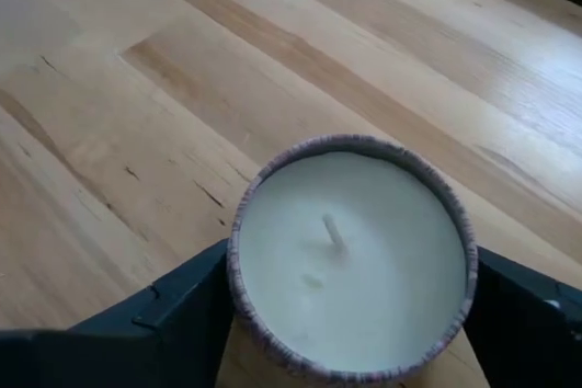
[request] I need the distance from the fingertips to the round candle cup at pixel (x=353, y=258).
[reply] approx 2.4cm
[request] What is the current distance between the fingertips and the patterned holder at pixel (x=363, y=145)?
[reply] Close to 3.4cm.
